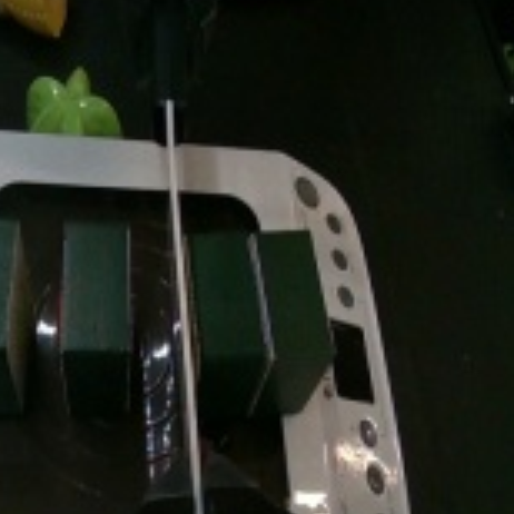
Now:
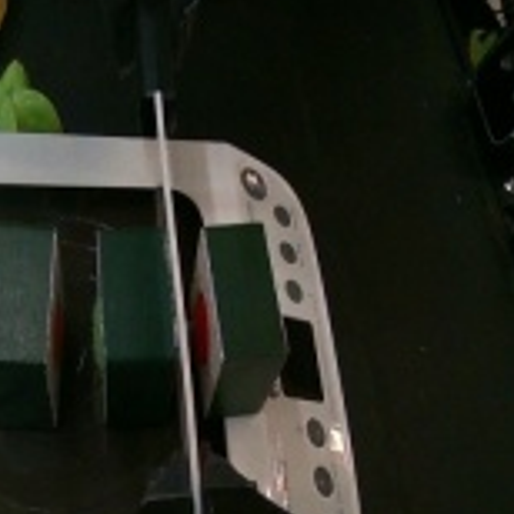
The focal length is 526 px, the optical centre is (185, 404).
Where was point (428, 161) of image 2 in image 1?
[472, 176]
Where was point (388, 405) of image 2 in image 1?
[434, 411]
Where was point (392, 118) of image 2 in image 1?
[436, 133]
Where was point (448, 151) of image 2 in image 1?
[491, 167]
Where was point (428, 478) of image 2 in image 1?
[473, 484]
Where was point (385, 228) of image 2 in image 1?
[430, 240]
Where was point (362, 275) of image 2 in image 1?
[408, 284]
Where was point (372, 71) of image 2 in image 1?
[416, 87]
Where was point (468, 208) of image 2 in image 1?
[511, 222]
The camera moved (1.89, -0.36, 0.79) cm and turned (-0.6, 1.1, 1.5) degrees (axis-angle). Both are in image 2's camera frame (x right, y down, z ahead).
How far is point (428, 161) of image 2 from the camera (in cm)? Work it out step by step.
Match in image 1: (472, 176)
Lens distortion: small, but non-square pixels can throw off triangulation
Estimated depth ~ 27.7 cm
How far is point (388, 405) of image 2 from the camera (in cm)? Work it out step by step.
Match in image 1: (434, 411)
Lens distortion: small
Corrected for the turn = (434, 411) rotated by (0.6, -1.1, -1.5) degrees = (422, 399)
Parallax in x = 422 - 388 = 34 px
Pixels from centre = 422 - 185 = 237 px
Depth = (focal length * move right - pixels from centre * move ahead) / parallax = (526 * 1.89 - 237 * 0.79) / 34 = (994.14 - 187.23) / 34 = 806.91 / 34 = 23.7 cm
